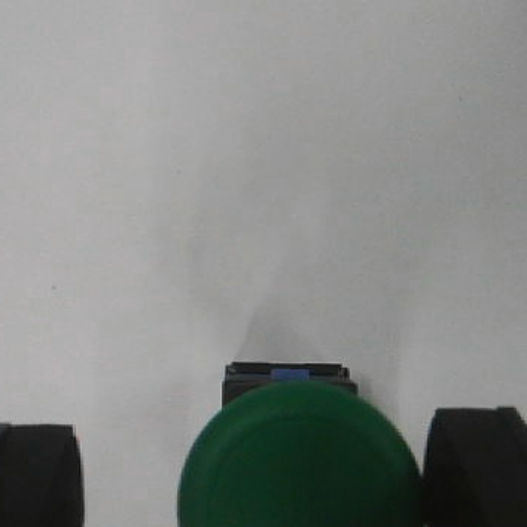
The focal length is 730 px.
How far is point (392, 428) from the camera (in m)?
0.116
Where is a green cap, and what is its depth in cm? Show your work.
Pixel: (301, 521)
Edge pixels: (179, 509), (422, 509)
Size in pixels = 422 - 179 = 243 px
True size ≈ 3.8 cm
Depth = focal length × true size / size in pixels = 730 × 3.8 / 243 = 11.4 cm
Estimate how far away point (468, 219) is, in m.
0.198
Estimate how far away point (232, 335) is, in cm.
19.7
